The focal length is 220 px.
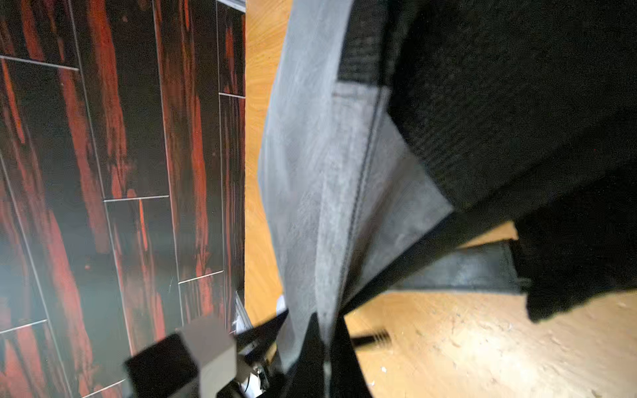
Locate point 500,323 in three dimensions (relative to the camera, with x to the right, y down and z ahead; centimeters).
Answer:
(11.0, 7.0, 13.4)

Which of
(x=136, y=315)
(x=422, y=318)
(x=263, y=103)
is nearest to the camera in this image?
(x=422, y=318)

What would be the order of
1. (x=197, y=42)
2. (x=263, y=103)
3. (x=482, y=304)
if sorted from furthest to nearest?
(x=197, y=42), (x=263, y=103), (x=482, y=304)

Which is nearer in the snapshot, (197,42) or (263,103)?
(263,103)

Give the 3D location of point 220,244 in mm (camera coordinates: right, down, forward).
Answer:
(-281, 126, 646)

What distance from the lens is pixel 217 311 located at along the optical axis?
2.314 feet

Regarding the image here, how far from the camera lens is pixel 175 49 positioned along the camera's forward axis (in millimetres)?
476

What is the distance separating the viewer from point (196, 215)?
589 millimetres

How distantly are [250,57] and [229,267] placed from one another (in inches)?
21.15

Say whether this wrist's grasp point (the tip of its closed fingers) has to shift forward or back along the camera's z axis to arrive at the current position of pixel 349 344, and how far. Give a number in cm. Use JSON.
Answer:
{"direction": "back", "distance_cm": 2.0}

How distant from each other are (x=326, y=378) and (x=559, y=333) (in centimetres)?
13.0

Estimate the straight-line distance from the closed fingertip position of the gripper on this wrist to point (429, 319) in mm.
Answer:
119

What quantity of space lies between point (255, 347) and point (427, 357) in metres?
0.137

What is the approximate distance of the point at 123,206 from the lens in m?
0.502

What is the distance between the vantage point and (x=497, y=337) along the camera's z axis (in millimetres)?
136

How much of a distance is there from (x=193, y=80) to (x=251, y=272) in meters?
0.440

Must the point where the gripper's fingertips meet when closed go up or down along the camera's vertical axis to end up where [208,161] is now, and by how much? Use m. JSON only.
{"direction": "up", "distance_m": 0.138}

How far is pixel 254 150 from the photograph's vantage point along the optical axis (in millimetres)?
447

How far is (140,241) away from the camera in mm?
537

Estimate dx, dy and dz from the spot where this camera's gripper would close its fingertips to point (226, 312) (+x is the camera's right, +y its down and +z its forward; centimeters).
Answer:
(-29.8, 29.4, 62.9)

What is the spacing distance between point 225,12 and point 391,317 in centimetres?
63.7

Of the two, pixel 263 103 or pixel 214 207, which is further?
pixel 214 207

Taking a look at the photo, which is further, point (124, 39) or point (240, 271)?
point (240, 271)

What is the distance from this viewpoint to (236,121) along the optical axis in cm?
57.4

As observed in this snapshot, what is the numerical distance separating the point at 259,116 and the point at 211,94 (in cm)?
20.1

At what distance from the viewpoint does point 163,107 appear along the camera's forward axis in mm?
492

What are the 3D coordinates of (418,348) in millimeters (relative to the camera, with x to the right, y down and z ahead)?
(81, 113, 180)
